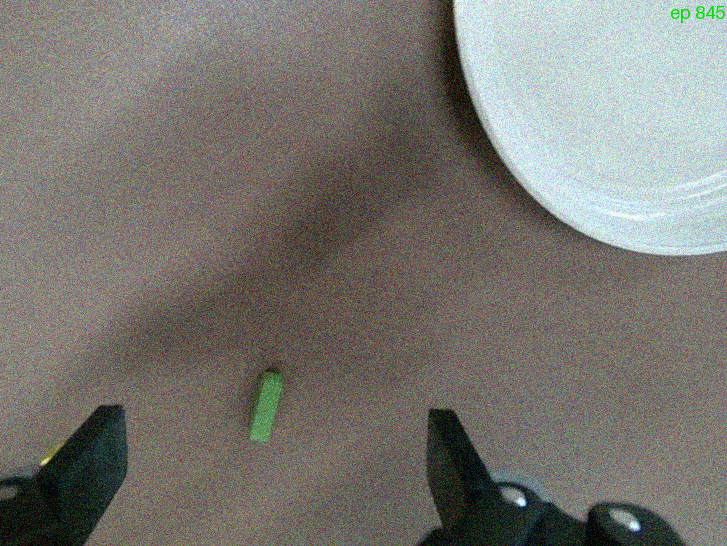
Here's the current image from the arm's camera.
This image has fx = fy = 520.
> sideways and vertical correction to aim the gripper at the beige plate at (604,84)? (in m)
Move the gripper 0.120 meters right and 0.111 meters up.
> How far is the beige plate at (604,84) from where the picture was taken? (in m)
0.191 meters from the camera.
